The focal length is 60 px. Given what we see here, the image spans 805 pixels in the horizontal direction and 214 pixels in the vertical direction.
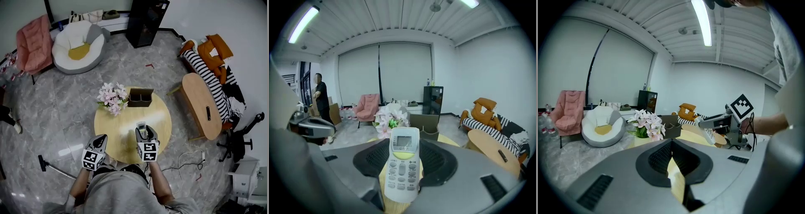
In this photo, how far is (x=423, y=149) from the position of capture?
0.274ft

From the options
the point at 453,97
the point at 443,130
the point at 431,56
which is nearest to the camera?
the point at 443,130

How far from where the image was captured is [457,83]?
1.858 m

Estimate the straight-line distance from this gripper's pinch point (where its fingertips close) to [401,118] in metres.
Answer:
0.228

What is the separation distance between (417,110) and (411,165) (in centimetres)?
208.6

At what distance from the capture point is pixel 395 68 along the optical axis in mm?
1824

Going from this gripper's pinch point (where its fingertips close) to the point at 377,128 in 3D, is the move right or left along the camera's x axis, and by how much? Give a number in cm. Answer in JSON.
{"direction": "left", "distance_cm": 11.5}

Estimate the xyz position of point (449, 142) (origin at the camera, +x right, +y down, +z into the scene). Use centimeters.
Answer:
(28.7, 21.3, 31.5)

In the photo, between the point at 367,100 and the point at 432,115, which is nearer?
the point at 432,115

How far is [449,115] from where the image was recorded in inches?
86.67

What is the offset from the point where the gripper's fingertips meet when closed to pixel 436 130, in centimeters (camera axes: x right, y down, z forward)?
(18.5, 7.0, 20.1)

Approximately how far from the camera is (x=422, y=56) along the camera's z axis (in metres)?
1.728

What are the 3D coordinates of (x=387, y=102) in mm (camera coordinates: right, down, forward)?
(-542, -193, 2144)

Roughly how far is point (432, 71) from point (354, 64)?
2710 mm

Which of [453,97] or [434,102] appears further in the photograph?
[453,97]

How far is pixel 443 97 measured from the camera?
2.008 m

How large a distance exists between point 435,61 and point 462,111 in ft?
6.582

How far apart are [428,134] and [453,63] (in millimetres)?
2742

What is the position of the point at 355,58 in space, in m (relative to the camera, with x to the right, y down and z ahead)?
(-1.692, -1.737, 1.554)

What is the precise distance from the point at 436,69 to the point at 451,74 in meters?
0.658

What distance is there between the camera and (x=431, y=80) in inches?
78.30

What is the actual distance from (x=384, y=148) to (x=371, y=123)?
2083 millimetres

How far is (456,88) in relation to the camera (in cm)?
191.0

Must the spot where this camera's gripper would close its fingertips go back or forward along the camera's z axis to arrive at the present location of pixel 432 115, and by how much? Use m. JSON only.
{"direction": "forward", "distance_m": 0.216}

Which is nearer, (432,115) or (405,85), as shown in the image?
(432,115)

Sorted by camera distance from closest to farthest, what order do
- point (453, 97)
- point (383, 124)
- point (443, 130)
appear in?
point (383, 124) → point (443, 130) → point (453, 97)

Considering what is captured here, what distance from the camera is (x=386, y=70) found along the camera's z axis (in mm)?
1831
